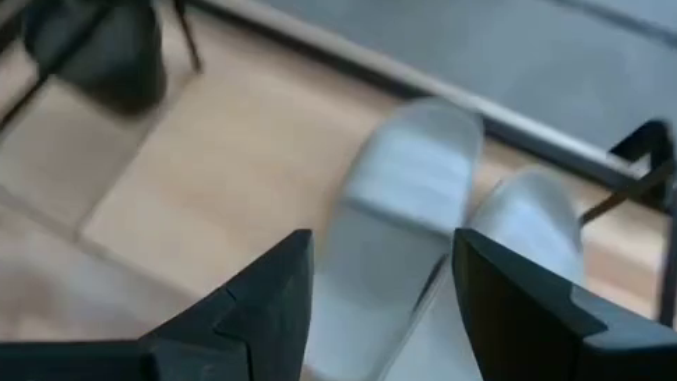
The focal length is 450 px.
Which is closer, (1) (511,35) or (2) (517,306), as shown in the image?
(2) (517,306)

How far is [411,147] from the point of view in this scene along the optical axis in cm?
38.6

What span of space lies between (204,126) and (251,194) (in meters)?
0.089

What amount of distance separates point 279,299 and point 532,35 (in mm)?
1831

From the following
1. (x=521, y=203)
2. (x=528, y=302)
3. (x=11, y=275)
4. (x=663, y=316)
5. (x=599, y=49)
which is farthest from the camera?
(x=599, y=49)

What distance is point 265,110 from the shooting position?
17.91 inches

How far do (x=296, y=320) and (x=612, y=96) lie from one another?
5.828 ft

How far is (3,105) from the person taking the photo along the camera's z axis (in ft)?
1.641

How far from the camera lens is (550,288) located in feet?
0.244

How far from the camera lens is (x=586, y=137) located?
147.3 centimetres

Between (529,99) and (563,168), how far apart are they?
3.857 feet

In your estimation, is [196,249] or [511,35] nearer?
[196,249]

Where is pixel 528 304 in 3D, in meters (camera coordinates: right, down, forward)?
(0.030, 0.018, 0.072)

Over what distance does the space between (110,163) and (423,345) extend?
1.178ft

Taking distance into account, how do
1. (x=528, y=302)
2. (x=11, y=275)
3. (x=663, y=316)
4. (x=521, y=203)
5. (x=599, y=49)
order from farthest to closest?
(x=599, y=49) > (x=11, y=275) > (x=521, y=203) > (x=663, y=316) > (x=528, y=302)

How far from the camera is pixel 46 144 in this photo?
482 mm

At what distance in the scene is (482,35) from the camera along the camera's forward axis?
5.382ft

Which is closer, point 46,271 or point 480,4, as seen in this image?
point 46,271

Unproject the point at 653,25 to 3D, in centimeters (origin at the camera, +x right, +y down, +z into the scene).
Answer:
(120.9, -63.1, 167.4)

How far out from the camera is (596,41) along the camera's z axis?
1638 millimetres

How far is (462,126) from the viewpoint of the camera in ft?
1.339

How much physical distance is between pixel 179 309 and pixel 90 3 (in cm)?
31.0

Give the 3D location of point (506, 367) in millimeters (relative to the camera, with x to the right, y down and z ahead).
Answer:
(30, 31, 81)
